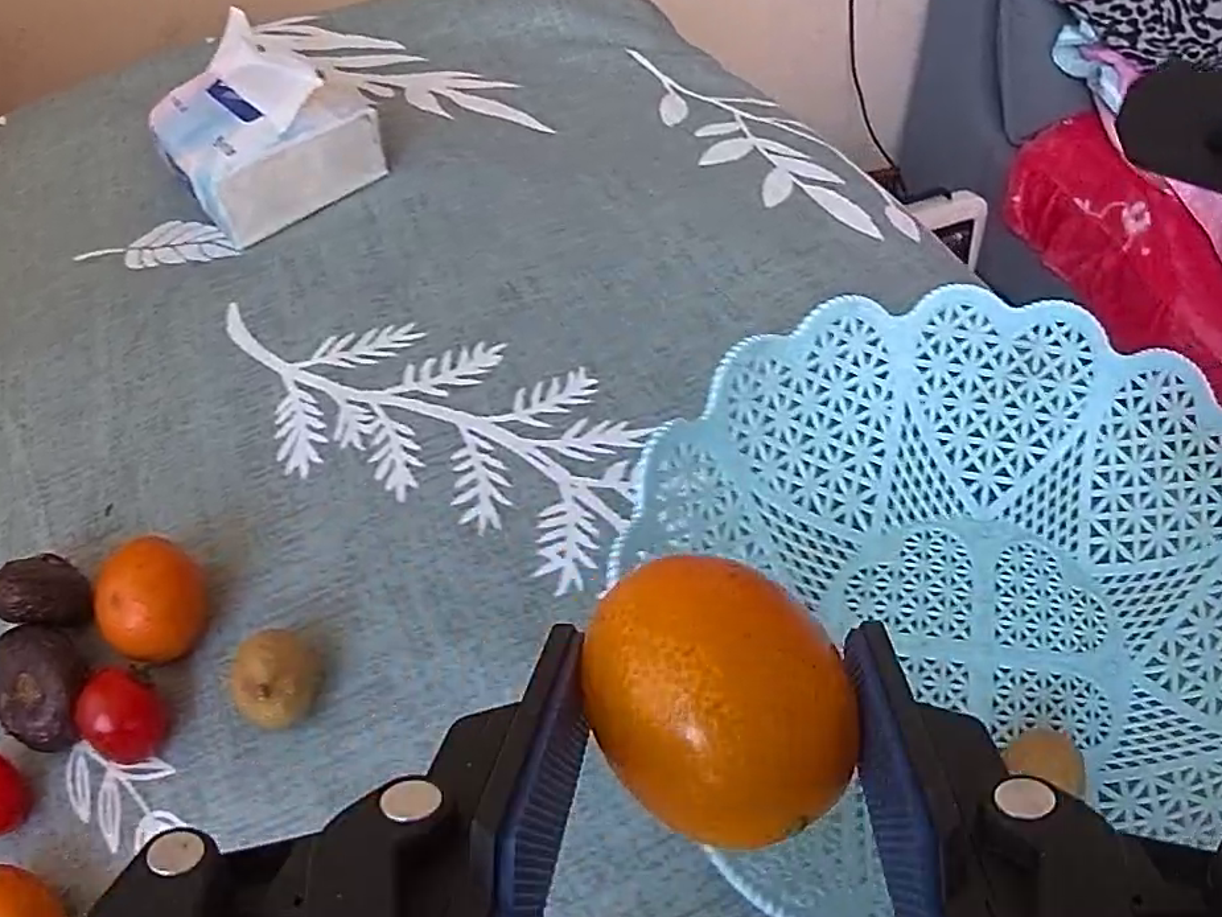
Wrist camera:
Compared to 0.084 meters, is the orange near <721, 707> wider? no
Estimate the distance from the camera to the tissue box. Tell me briefly. 0.323 meters or so.
